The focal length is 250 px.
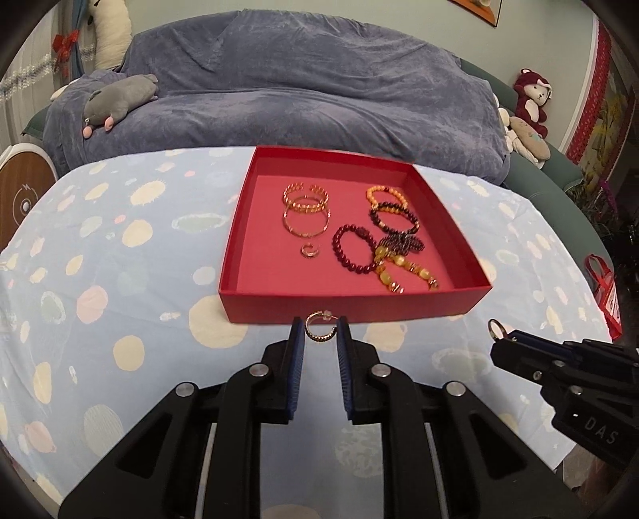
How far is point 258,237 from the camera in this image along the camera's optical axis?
26.2cm

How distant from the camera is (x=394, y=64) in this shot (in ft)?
3.203

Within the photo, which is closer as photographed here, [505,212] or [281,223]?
[281,223]

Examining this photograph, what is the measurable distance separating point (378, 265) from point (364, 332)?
0.247 ft

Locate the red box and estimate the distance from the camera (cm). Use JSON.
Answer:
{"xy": [352, 304], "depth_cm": 18.4}

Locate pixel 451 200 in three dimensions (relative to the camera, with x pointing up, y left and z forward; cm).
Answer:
(10.7, -23.9, 39.2)

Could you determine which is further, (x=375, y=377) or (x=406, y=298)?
(x=406, y=298)

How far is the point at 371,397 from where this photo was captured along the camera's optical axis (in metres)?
0.070

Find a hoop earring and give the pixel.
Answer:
(320, 328)

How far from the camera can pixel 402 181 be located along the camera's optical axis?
14.72 inches

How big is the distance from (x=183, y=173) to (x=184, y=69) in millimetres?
1141

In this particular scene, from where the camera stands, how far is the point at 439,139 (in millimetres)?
858

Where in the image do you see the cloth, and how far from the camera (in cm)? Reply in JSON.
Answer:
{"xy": [120, 280], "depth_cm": 19.6}

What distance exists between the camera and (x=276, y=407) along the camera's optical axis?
0.217ft

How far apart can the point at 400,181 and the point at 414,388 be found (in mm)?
363

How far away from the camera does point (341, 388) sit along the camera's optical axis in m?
0.171

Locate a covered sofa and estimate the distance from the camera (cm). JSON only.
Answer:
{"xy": [300, 88], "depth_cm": 95.7}

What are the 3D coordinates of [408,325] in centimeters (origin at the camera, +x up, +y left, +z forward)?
(-6.2, -8.4, 21.6)

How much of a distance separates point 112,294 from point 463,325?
14.46 inches

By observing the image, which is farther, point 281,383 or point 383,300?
point 383,300

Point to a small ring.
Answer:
(308, 250)

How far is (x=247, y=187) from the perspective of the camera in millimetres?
267
